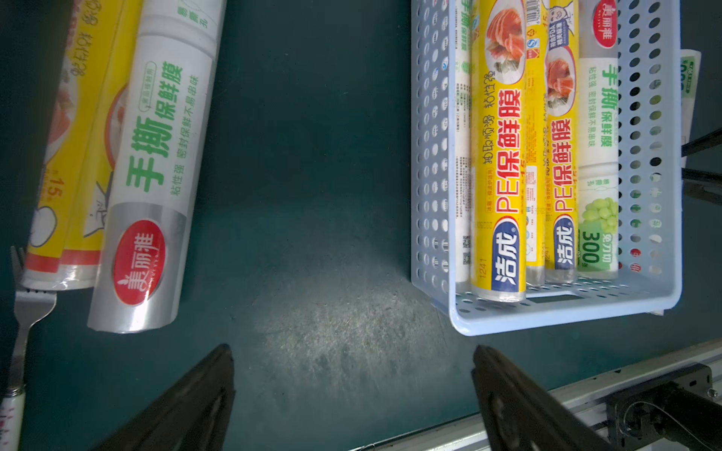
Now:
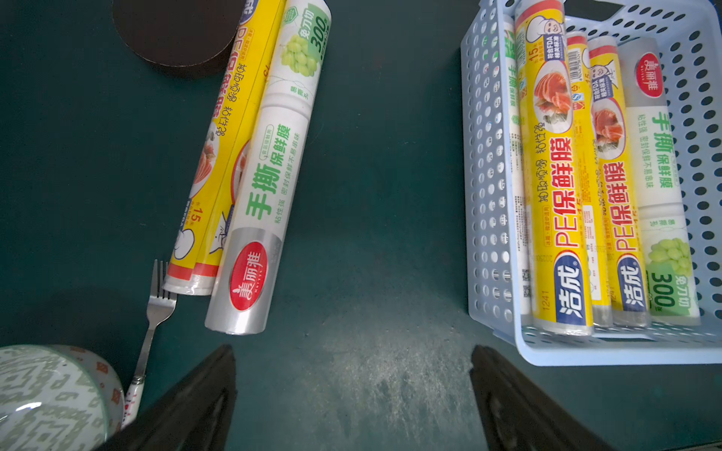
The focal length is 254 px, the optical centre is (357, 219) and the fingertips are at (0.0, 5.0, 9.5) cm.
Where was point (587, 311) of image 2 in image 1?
[520, 277]
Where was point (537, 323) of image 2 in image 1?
[474, 290]
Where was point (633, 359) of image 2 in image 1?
[557, 319]
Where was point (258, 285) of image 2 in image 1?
[155, 272]
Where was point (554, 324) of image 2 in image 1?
[489, 292]
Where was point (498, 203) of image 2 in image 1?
[441, 165]
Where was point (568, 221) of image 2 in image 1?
[510, 185]
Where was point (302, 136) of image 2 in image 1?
[204, 79]
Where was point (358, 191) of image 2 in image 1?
[287, 151]
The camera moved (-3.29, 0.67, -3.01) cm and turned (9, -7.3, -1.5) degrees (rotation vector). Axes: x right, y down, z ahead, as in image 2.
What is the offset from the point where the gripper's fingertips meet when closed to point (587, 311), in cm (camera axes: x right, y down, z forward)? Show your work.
Same point in image 1: (520, 277)
Lens distortion: small, but non-square pixels can throw off triangulation
Depth by eye ≈ 19.9 cm
Right of the camera ≈ 18.1 cm
Down from the camera ≈ 6.8 cm
From the fingertips = (right, down, depth) − fingertips = (18.1, 6.8, 19.9) − (0.0, 5.0, 9.5) = (18.1, 1.8, 10.4) cm
Between the fingers? no
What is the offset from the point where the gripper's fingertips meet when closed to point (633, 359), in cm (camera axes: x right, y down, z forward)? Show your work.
Same point in image 1: (557, 319)
Lens distortion: small
Corrected for the turn = (557, 319) rotated by (-9, 7.3, 1.5) degrees = (634, 393)
Parallax in y = 393 − 359 = 34 px
Pixels from centre = 393 − 219 = 174 px
Depth = (focal length × move down − pixels from centre × move ahead) / parallax = (254 × 0.67 − 174 × (-3.01)) / 34 = (170.18 − (-523.74)) / 34 = 693.92 / 34 = 20.4 cm
Right of the camera ≈ 22.3 cm
Down from the camera ≈ 10.6 cm
From the fingertips = (right, down, depth) − fingertips = (22.3, 10.6, 20.4) − (0.0, 5.0, 9.5) = (22.3, 5.6, 10.9) cm
Between the fingers? no
